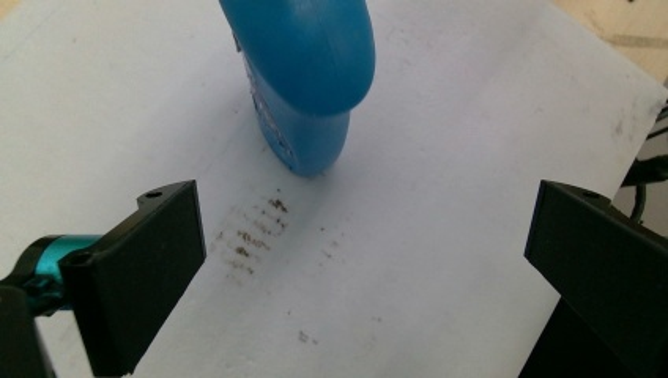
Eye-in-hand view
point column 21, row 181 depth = 0.26 meters
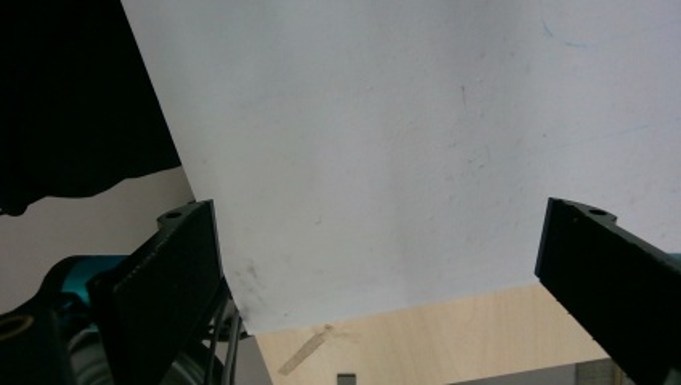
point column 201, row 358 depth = 0.59 meters
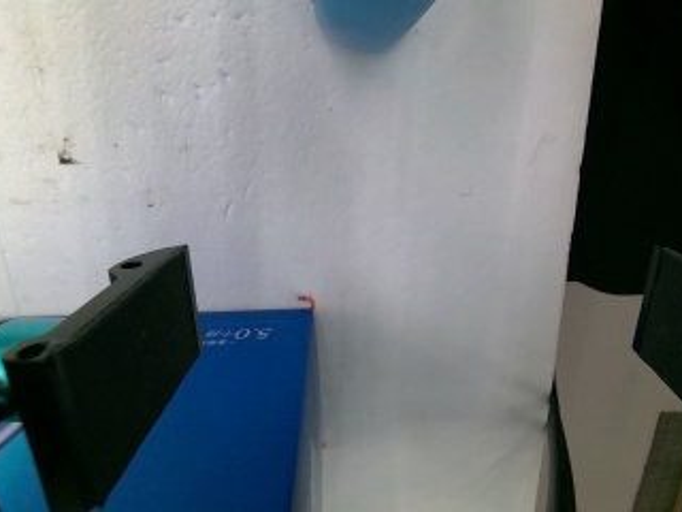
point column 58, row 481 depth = 0.07 meters
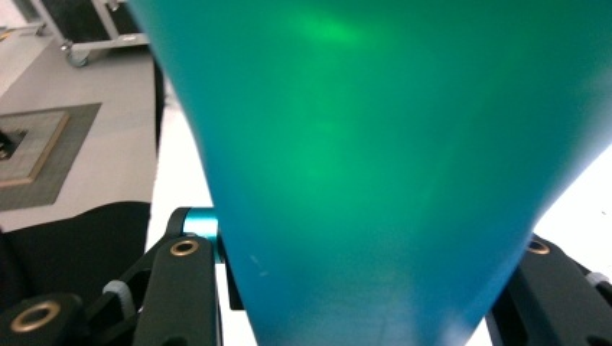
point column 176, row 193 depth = 0.23 meters
